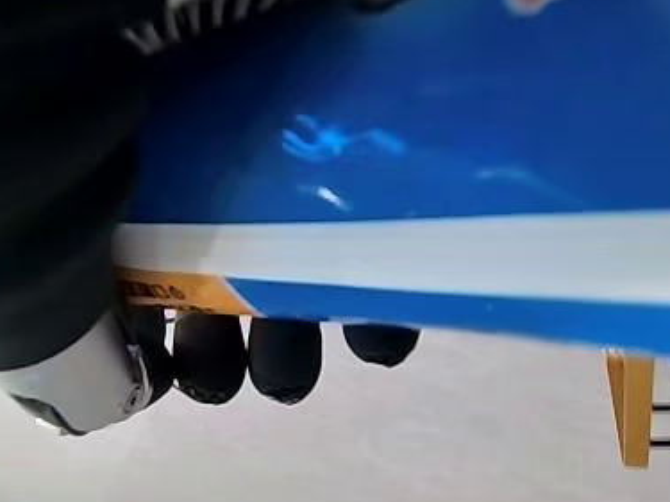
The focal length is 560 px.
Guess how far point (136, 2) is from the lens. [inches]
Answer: 2.9
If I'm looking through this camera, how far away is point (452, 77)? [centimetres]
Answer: 8.4
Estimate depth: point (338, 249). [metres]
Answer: 0.095
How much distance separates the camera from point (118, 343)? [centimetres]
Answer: 12.7
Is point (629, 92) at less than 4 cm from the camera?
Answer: no
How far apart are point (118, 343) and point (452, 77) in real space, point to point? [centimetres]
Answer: 9.1
